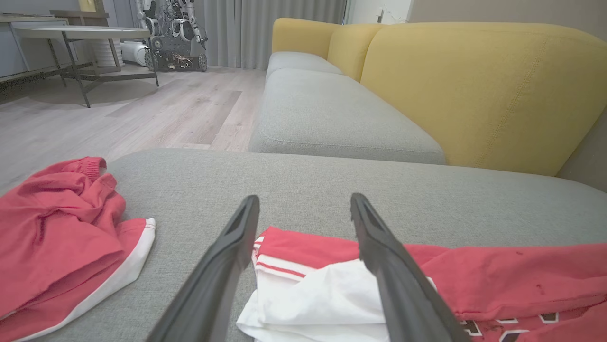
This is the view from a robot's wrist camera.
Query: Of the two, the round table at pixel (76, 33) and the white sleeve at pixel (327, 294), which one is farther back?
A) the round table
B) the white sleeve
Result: A) the round table
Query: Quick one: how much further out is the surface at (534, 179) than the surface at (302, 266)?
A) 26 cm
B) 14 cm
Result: A) 26 cm
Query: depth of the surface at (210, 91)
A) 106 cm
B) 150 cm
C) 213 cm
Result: C) 213 cm
